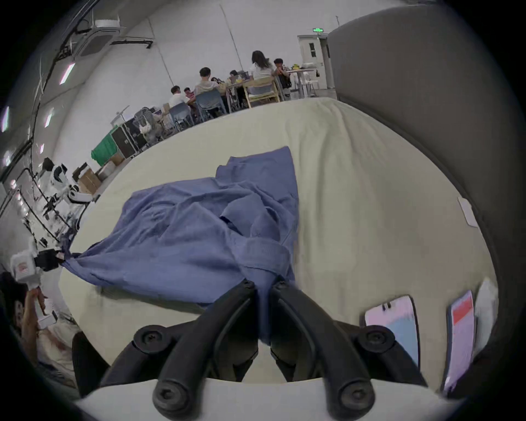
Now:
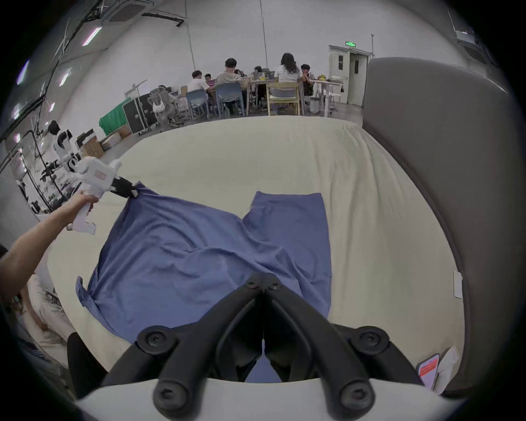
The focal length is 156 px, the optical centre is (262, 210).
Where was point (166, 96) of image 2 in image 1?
[150, 116]
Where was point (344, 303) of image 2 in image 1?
[324, 230]
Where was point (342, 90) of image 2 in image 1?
[317, 75]
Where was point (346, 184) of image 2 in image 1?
[316, 137]
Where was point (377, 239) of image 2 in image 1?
[353, 171]
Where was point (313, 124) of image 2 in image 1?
[286, 105]
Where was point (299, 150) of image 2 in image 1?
[271, 125]
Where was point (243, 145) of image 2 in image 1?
[221, 134]
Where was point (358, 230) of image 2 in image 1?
[330, 167]
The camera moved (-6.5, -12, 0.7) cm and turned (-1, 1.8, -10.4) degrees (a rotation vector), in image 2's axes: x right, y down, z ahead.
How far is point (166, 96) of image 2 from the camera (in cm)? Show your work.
Match in image 1: (150, 116)
Lens distortion: too large to triangulate
Estimated depth ≈ 236.2 cm
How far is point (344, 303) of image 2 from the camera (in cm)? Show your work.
Match in image 1: (324, 230)
Lens distortion: too large to triangulate
Estimated depth ≈ 21.9 cm
